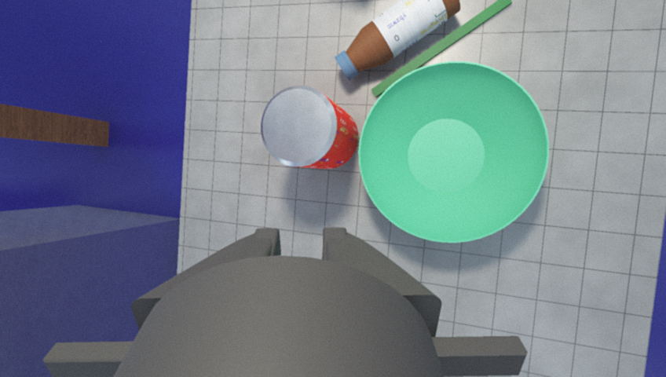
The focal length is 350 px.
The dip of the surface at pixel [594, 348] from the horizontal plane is 0 deg.
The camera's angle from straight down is 15 deg.
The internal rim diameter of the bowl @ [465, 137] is 0.169 m.
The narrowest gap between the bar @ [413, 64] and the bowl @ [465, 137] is 0.039 m.
